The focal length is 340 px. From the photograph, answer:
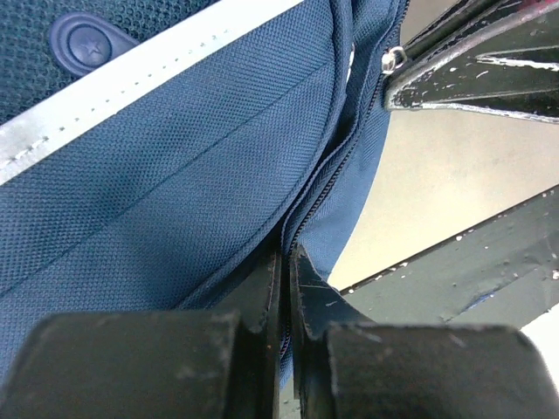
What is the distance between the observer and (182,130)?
0.391ft

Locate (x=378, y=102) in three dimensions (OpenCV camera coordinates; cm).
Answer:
(4.1, -4.7, 14.8)

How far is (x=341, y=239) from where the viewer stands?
7.03 inches

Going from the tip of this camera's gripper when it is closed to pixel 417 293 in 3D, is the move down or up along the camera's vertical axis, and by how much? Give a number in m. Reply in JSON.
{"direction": "down", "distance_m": 0.043}

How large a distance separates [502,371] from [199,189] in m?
0.110

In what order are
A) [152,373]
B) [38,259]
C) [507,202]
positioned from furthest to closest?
[507,202] > [38,259] > [152,373]

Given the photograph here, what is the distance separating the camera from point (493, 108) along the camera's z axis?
0.138 m

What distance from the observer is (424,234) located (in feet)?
0.812

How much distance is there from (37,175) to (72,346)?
0.309 ft

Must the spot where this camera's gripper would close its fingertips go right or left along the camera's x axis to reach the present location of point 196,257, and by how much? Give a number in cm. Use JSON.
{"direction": "left", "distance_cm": 3.4}

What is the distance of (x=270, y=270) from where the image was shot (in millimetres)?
111

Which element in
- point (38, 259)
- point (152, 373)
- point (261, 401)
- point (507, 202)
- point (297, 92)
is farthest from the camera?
point (507, 202)

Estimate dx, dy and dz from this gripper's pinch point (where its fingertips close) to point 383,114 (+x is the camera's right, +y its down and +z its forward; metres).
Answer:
(0.045, -0.063, 0.006)

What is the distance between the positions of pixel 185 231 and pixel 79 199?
36 millimetres

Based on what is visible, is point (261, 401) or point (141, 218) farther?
point (141, 218)

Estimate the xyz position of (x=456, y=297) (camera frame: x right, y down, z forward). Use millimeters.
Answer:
(137, 69, 268)

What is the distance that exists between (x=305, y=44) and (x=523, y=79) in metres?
0.085

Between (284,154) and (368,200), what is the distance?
10.5 centimetres

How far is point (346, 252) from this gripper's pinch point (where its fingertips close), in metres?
0.085

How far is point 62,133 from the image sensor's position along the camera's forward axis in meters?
0.105

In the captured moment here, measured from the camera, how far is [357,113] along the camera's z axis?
0.465 feet

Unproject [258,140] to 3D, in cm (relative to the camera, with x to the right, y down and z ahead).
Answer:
(-1.0, -2.6, 13.0)

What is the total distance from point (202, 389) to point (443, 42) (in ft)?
0.457

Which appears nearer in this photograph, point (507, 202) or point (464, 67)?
point (464, 67)

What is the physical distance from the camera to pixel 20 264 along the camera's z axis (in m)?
0.108

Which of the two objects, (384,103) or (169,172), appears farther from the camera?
(384,103)

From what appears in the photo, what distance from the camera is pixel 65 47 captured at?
0.106 metres
